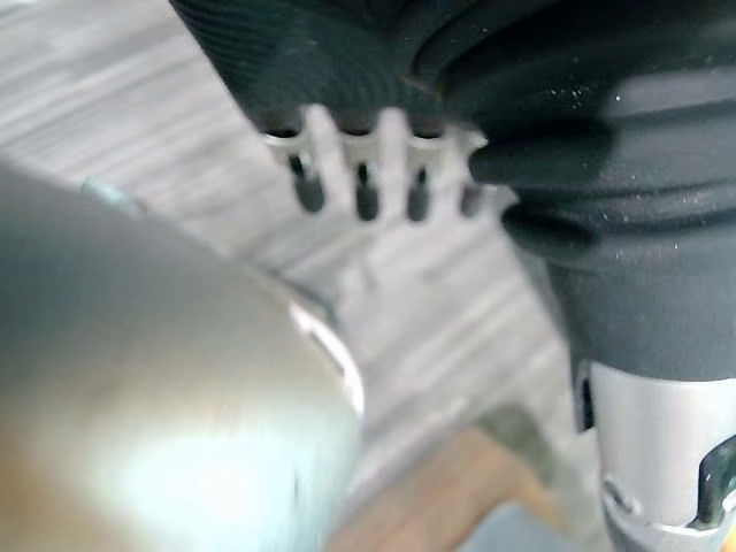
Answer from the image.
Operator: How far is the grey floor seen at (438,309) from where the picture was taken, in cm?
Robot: 66.0cm
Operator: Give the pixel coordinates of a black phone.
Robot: I don't see a black phone.
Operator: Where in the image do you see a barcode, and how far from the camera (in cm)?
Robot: I don't see a barcode.
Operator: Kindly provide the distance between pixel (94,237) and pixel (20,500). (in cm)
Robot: 6.5cm
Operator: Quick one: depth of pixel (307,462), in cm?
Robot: 11.8cm
